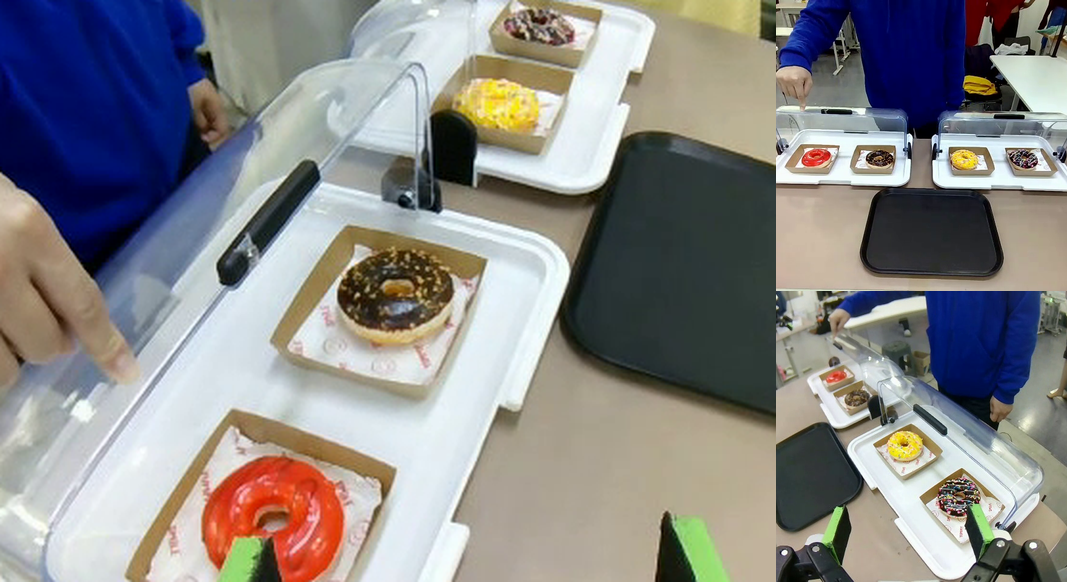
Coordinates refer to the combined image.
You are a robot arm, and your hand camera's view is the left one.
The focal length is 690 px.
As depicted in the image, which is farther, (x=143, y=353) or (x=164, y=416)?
(x=164, y=416)

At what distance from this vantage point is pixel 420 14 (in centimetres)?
66.0

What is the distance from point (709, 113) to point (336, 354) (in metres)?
0.575

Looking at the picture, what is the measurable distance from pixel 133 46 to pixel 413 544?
1.547ft

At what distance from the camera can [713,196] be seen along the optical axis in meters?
0.670

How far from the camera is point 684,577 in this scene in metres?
0.109

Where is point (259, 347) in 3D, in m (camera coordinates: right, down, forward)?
(-0.105, 0.045, 0.557)

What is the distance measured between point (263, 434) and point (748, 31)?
1.090 meters

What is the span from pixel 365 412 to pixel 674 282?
0.304 m

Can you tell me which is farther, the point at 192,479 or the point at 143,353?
the point at 192,479

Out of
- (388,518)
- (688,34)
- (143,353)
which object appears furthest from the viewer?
(688,34)

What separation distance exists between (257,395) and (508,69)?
0.523 metres

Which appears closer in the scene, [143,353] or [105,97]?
[143,353]

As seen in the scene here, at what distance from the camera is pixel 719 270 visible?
59.4cm

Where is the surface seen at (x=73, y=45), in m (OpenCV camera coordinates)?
(-0.255, -0.204, 0.502)

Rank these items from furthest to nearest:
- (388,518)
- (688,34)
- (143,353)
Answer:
1. (688,34)
2. (388,518)
3. (143,353)

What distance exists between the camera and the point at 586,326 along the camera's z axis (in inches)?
21.85

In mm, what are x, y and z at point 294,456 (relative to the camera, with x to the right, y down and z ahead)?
(-67, 115, 472)

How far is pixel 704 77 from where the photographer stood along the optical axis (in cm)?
85.3

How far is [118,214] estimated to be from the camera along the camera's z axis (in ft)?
1.962

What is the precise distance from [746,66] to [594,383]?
0.654 meters

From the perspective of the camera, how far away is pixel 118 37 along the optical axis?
1.764ft

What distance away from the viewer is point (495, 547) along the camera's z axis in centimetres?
43.0
